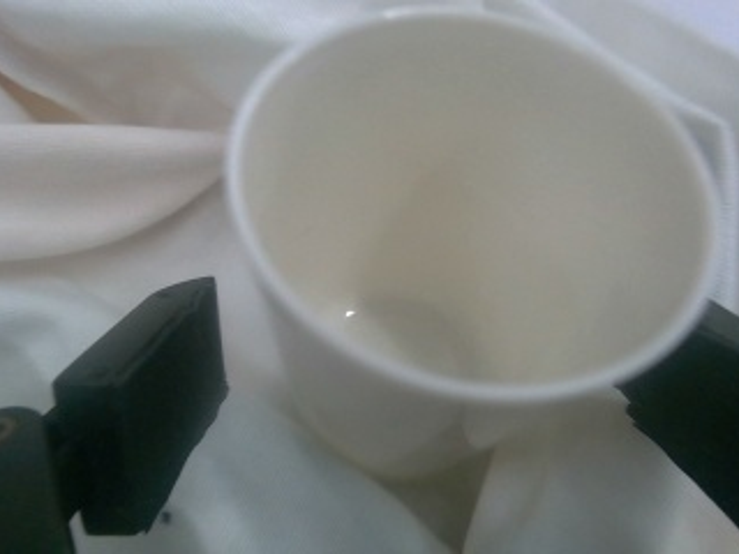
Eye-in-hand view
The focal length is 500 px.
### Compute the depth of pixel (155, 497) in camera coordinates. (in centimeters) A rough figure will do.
~7 centimeters

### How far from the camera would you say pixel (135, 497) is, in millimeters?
~64 millimeters

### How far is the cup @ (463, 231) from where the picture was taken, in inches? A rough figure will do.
~5 inches

